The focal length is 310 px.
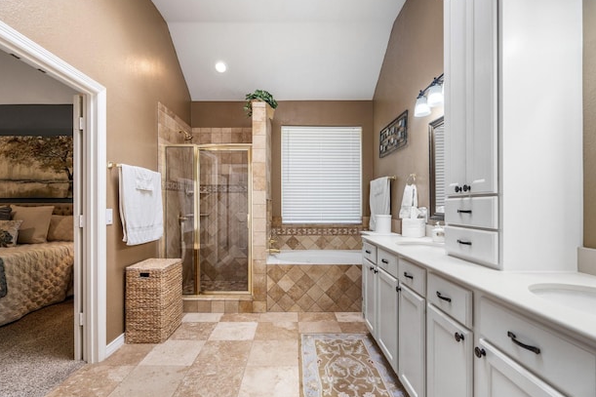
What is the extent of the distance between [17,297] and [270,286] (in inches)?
93.9

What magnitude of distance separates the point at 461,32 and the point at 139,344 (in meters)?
3.12

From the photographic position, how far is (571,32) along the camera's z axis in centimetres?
130

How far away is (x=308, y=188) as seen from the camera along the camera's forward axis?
441cm

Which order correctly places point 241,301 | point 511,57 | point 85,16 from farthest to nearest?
point 241,301, point 85,16, point 511,57

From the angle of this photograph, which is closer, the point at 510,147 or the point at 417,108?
the point at 510,147

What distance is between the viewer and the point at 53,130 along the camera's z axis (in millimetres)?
4014

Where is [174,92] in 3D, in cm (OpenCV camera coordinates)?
(-149, -128, 364)

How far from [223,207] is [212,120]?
155 centimetres

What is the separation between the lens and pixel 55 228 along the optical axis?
3732 millimetres

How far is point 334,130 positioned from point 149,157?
8.28 feet

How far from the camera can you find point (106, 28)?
226cm

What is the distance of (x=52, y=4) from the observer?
68.1 inches

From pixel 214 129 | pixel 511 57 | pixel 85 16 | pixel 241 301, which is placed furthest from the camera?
pixel 214 129

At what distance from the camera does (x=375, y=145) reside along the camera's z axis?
14.1 feet

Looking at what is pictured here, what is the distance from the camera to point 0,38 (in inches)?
55.8

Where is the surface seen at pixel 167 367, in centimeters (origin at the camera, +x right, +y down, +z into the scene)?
(-93, 119, 216)

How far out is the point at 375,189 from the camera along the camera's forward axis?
3.84m

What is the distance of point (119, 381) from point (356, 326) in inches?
76.2

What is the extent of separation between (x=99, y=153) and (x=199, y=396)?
5.78 ft

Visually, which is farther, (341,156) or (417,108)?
(341,156)

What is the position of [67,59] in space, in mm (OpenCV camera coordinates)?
(-1441, -873, 1879)

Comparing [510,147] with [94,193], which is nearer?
[510,147]
